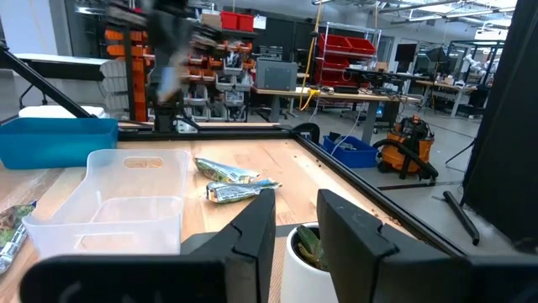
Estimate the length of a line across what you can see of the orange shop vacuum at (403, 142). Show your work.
Physical span ≈ 54.7 cm
Endpoints: (401, 120), (407, 174)
Apparent span = √((407 − 401)² + (174 − 120)²) = 54 px
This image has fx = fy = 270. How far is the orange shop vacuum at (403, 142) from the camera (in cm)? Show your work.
Depth = focal length × physical span ÷ apparent span = 270 × 54.7 ÷ 54 = 273.5 cm
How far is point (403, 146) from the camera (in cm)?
262.3
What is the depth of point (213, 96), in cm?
235.3
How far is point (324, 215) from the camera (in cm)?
9.5
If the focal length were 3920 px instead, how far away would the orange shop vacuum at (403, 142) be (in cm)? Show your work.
Depth = focal length × physical span ÷ apparent span = 3920 × 54.7 ÷ 54 = 3970.8 cm
